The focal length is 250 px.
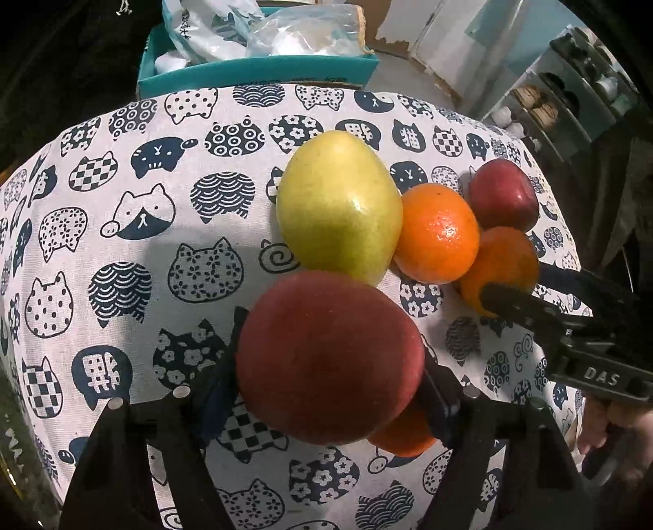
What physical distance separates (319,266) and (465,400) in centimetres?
8.3

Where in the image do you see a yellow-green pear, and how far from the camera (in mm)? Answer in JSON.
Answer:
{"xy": [341, 206], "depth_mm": 99}

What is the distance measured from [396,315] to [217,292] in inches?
3.58

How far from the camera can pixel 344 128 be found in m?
0.18

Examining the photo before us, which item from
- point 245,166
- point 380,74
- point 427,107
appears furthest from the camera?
point 380,74

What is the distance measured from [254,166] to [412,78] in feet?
4.88

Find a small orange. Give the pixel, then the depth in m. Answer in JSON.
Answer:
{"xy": [404, 436], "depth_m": 0.093}

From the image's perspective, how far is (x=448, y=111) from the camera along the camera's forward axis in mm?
222

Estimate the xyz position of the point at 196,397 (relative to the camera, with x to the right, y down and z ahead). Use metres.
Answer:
(-0.044, 0.042, 0.070)

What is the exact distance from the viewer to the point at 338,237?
0.339 feet

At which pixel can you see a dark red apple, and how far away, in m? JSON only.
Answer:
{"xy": [502, 196], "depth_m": 0.164}

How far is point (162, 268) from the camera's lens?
0.12 meters

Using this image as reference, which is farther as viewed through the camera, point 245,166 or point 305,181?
point 245,166

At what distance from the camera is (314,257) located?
0.11 metres

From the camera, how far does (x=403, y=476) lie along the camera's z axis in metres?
0.12

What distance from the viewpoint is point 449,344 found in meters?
0.16

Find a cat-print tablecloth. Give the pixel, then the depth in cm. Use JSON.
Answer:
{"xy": [123, 253], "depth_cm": 10.6}

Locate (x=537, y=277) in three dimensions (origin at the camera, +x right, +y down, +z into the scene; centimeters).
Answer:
(14.8, 0.2, 12.8)

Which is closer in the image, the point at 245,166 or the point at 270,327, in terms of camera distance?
the point at 270,327

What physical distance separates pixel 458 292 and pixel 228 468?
0.19 meters

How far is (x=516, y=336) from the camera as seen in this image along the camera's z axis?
18.0cm
